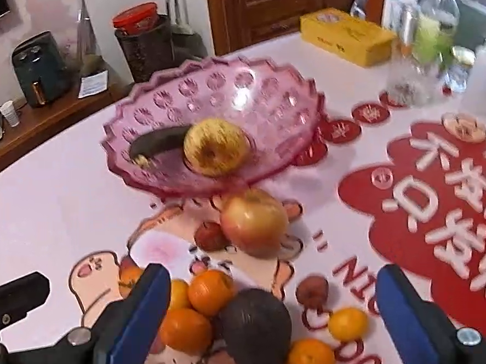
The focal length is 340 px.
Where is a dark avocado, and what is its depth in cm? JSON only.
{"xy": [258, 336], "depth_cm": 23.5}
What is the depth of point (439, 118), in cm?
47.9
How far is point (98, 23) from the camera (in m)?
1.352
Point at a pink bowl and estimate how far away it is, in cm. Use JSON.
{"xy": [217, 109], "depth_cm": 48.2}
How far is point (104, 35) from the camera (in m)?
1.403
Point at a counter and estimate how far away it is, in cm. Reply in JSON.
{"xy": [64, 218], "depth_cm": 37.5}
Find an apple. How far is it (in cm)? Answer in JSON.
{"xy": [254, 221], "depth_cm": 30.1}
